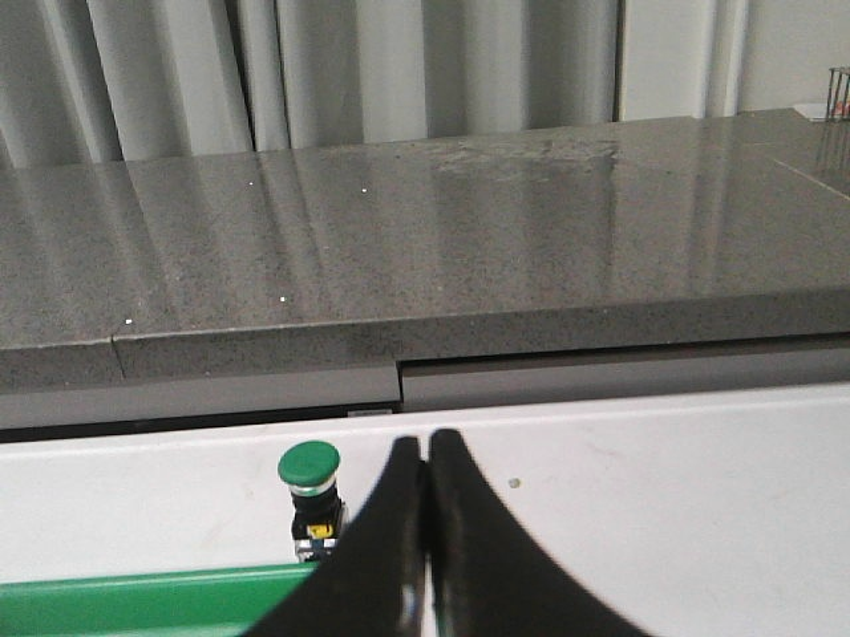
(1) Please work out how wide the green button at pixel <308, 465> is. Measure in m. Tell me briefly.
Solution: The physical width of the green button at pixel <308, 465> comes out to 0.037 meters.
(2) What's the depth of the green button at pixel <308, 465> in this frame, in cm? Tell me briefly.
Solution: The green button at pixel <308, 465> lies at roughly 40.1 centimeters from the camera.
